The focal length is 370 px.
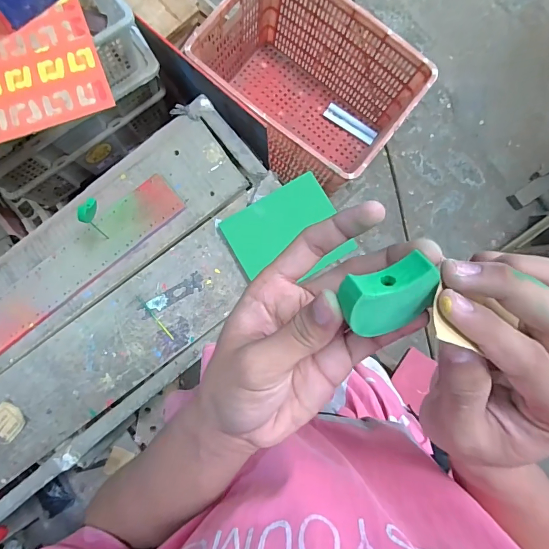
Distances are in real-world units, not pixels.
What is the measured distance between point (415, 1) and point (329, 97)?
0.55m

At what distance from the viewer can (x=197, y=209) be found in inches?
28.49

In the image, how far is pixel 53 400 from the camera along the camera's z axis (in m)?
0.71

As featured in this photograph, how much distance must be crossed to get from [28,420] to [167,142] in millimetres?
613

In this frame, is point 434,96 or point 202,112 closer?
point 202,112

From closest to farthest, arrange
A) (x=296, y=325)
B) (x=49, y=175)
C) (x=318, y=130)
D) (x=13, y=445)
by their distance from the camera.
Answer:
(x=296, y=325), (x=13, y=445), (x=49, y=175), (x=318, y=130)

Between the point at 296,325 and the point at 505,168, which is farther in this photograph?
the point at 505,168

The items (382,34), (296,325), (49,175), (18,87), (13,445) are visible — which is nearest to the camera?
(296,325)

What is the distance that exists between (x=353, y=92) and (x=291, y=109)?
234 mm

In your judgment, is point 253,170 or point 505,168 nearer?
point 253,170

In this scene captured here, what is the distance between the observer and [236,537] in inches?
8.45

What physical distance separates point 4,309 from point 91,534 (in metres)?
0.57

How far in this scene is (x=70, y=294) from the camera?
2.293ft

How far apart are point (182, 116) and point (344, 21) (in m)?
0.70

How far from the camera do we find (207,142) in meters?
0.75

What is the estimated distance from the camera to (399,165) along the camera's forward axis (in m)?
1.44

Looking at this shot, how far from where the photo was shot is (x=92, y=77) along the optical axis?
62.4cm

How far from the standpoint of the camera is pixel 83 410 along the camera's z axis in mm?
712

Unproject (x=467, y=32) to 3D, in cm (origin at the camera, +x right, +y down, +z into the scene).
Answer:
(75.8, -96.5, 148.4)

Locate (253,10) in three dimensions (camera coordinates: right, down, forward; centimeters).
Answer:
(-6.9, -86.6, 117.2)

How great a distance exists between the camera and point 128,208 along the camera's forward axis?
0.71m

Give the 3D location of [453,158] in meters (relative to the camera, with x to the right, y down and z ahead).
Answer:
(0.684, -0.451, 1.464)

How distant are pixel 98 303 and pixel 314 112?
1104mm
